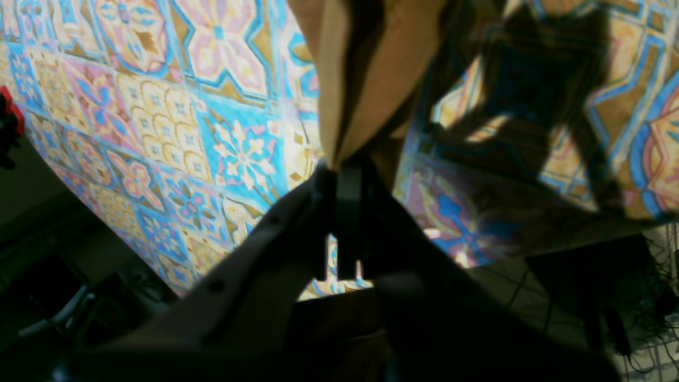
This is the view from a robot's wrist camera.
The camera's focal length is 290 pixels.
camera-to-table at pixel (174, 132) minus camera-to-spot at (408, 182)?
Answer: ~82mm
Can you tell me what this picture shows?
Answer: A dark gripper reaches over a surface with a colourful tile-like pattern, where a piece of brown cloth hangs or lies near the gripper's tip and dark clutter surrounds the edges.
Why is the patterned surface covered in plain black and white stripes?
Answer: It isn't striped; it has colourful floral tile designs.
